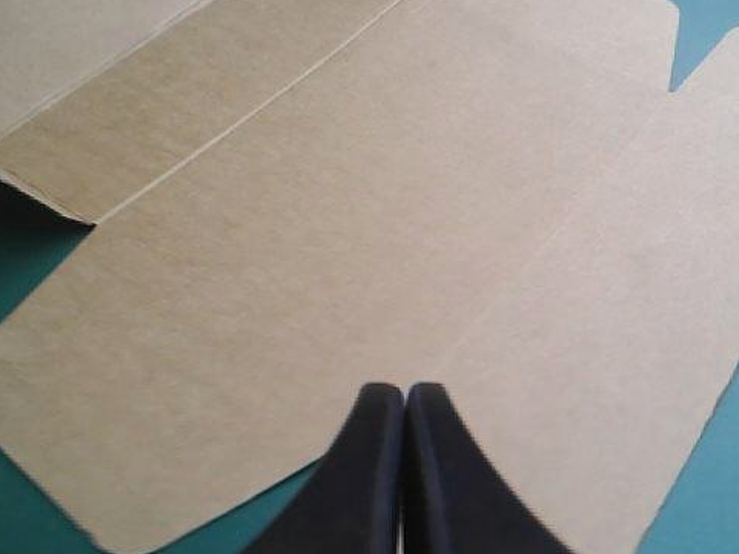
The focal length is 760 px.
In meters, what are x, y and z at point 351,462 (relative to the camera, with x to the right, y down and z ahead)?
(-0.002, 0.022, 0.093)

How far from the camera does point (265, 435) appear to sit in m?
0.30

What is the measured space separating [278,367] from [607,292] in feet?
0.54

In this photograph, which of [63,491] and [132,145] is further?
[132,145]

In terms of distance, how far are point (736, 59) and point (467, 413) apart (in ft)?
1.28

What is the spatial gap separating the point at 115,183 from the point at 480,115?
0.22m

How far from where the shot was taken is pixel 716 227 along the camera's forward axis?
0.41m

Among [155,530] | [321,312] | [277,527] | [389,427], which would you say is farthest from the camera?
[321,312]

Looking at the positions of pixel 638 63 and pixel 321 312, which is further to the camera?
pixel 638 63

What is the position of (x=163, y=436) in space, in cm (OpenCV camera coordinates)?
(-8.0, 6.2, 30.3)

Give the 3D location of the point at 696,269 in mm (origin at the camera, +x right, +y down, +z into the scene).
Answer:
(167, -4, 385)

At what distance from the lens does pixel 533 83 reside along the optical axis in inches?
19.91

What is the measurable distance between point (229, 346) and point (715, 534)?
0.21 m

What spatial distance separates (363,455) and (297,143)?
0.36m

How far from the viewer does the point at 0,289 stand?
0.35 meters

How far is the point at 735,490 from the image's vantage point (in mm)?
298

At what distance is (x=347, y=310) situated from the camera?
13.87 inches

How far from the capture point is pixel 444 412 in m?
0.11

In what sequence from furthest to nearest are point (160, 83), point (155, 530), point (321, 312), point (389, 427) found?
point (160, 83), point (321, 312), point (155, 530), point (389, 427)

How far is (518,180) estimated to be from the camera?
1.408 feet

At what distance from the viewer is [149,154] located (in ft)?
1.39

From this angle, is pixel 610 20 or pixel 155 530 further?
pixel 610 20

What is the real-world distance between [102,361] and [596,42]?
41.6cm
